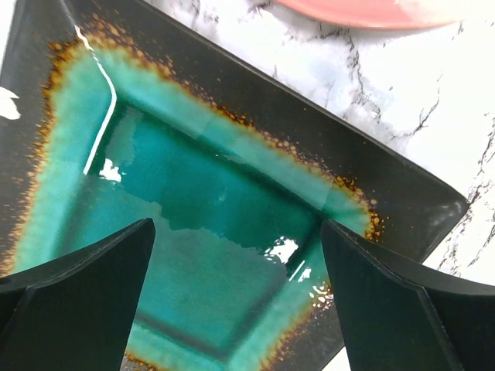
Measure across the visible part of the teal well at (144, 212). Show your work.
Actual size ≈ 15.9 cm
Opposite edges: (44, 150), (305, 312)
Size in pixels = sqrt((305 - 44)^2 + (312 - 150)^2) = 307 px
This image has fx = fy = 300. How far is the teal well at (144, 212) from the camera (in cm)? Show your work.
Distance from the camera = focal length * actual size / size in pixels = 300 * 15.9 / 307 = 15.5 cm
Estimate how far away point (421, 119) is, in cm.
14.7
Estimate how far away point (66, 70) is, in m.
0.133
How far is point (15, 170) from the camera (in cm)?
14.9
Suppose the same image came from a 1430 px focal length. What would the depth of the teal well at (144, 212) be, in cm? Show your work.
Distance from the camera = focal length * actual size / size in pixels = 1430 * 15.9 / 307 = 74.1 cm
